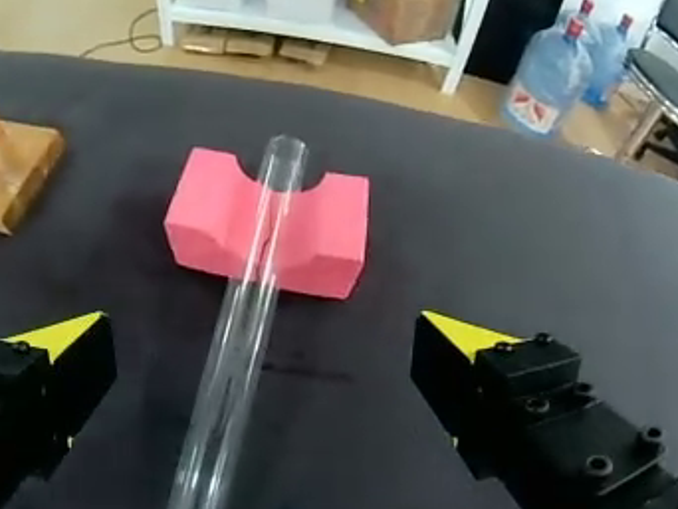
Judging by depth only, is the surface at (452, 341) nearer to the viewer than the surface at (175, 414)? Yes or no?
Yes.
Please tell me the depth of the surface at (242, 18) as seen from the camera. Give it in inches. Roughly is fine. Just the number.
51
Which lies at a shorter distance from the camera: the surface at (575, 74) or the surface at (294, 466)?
surface at (294, 466)
